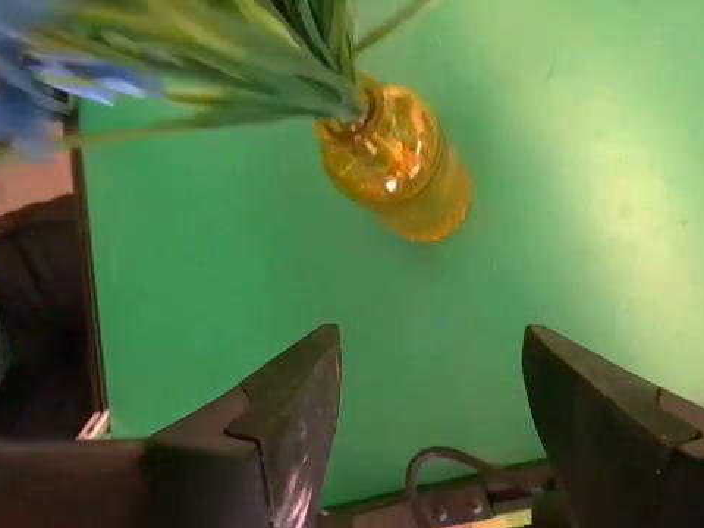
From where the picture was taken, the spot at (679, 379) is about 0.232 m away.
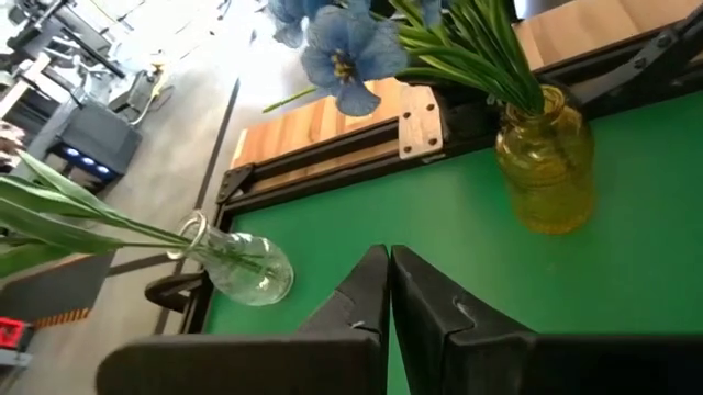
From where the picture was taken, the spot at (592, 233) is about 0.285 m away.
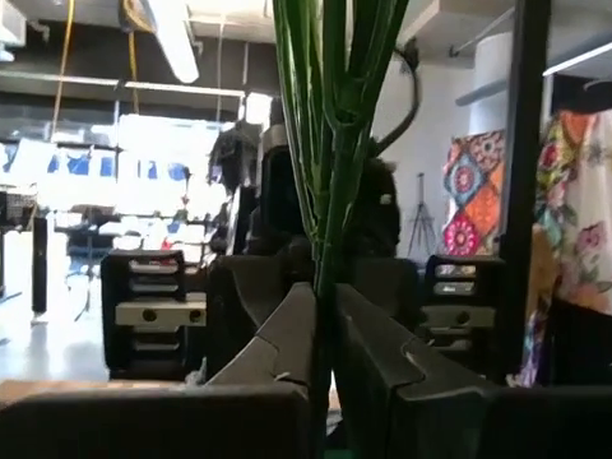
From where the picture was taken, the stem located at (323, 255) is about 0.103 m away.
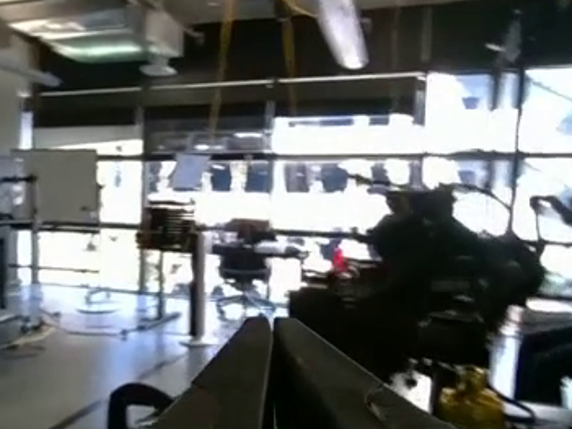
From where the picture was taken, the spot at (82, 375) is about 3.270 m away.
